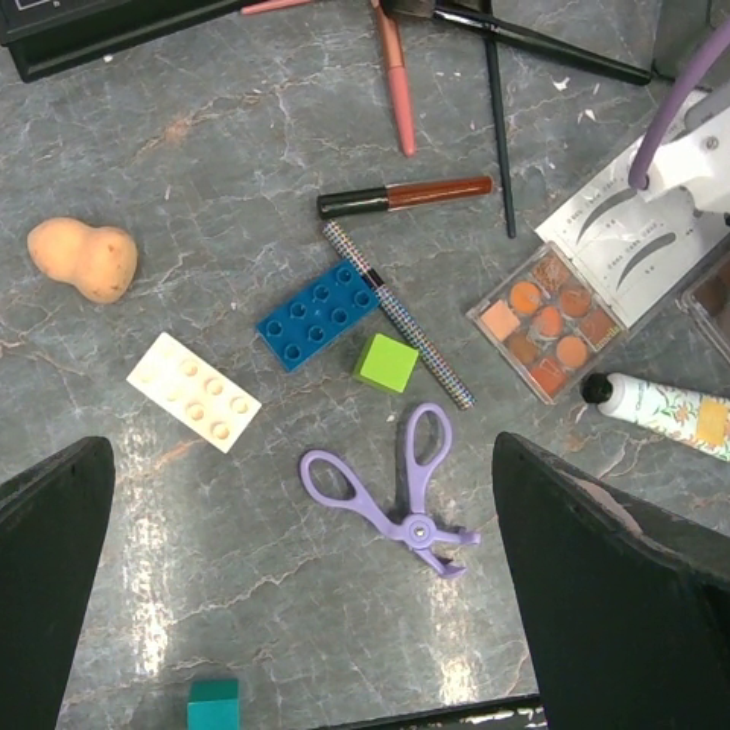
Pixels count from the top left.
If a vertical line swept across the image from right to left, which would it hit last: the purple curler or the white lash card located at [644, 234]? Return JSON.
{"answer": "the purple curler"}
Someone behind the camera is looking at the lip gloss. Which way should they turn their head to see the peach sponge, left or right? Return JSON.
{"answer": "left"}
If something is placed just left of the cream tube in the picture, is it on the side of the cream tube that faces the peach sponge? Return JSON.
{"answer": "yes"}
Would a small leftward shift of the gripper, as seen by the wrist camera, take it away from or toward the purple curler? Return JSON.
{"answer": "away from"}
If the arm on the image's right takes whichever of the two is further right, which does it take, the orange eyeshadow palette or the cream tube? Return JSON.
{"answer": "the cream tube"}
If a laser pointer's dot moved from the white lash card located at [644, 234] to the lip gloss on a screen displaying this picture, would it travel right or left? Return JSON.
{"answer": "left"}
